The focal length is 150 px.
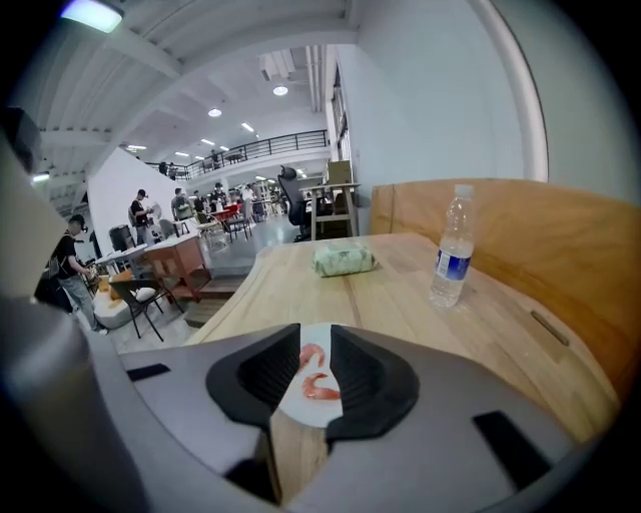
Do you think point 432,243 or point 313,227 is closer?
point 432,243

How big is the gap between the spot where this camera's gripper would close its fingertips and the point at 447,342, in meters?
0.243

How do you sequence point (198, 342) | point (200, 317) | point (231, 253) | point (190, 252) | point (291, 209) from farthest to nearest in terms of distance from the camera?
1. point (231, 253)
2. point (291, 209)
3. point (190, 252)
4. point (200, 317)
5. point (198, 342)

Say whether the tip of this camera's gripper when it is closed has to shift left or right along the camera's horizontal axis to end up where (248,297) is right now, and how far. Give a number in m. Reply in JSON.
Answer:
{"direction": "left", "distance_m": 0.176}

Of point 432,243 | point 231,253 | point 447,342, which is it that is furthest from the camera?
point 231,253

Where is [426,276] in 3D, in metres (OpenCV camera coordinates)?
(0.290, 0.063, 0.361)

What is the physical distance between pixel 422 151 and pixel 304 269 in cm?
86.8

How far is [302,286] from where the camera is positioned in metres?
0.392

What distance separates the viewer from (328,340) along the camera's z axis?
22.6 cm

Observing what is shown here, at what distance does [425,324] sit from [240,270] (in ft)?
6.822

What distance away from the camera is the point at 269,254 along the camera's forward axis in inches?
25.14

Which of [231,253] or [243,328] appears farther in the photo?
[231,253]

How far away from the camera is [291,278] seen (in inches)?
17.26

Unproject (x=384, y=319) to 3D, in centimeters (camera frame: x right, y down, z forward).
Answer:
(11.9, 12.3, 25.6)

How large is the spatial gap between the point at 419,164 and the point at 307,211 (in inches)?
62.52

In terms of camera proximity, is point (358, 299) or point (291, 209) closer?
point (358, 299)

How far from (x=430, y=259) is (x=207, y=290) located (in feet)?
6.718

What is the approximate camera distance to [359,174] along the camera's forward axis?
6.584ft

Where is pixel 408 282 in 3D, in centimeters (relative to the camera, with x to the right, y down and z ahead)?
(22.6, 7.5, 35.2)

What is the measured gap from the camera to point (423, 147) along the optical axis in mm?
621

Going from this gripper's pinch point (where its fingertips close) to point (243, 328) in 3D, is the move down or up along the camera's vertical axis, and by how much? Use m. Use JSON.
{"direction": "down", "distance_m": 0.096}

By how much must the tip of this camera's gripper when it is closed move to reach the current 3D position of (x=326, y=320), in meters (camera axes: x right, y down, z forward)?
(0.019, 0.075, 0.167)

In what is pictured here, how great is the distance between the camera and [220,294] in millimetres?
1492

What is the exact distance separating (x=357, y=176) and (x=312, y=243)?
6.278 feet

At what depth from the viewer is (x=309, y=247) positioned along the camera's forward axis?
67.0cm

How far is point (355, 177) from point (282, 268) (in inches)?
90.85

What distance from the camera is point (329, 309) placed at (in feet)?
0.991
